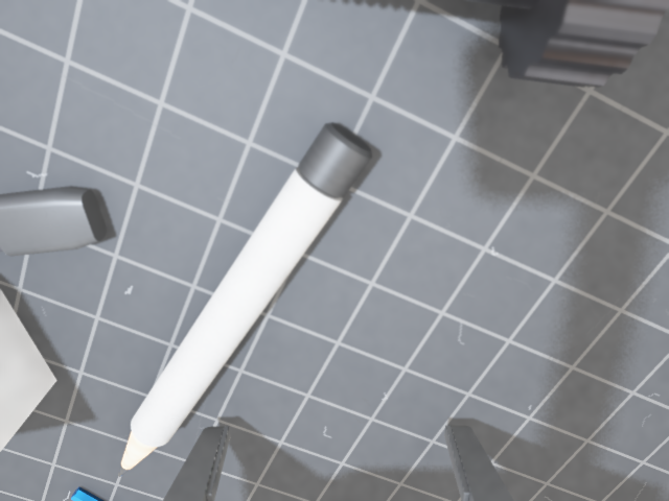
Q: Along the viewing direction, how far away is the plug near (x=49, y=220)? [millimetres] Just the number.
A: 117
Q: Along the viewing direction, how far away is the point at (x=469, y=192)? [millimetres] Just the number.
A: 120
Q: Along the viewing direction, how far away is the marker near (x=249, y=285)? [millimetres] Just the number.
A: 118
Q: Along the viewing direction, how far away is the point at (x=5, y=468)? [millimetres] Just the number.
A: 165
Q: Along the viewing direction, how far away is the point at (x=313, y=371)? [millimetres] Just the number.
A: 145
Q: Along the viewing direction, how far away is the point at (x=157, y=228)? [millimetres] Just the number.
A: 126
